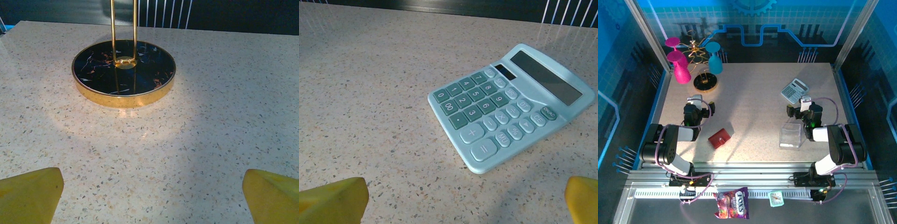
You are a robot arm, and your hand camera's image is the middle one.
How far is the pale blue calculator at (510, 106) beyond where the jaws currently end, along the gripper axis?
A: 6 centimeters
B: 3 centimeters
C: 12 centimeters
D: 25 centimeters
C: 12 centimeters

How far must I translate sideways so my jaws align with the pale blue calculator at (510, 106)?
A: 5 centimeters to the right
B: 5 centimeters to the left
A: 5 centimeters to the right

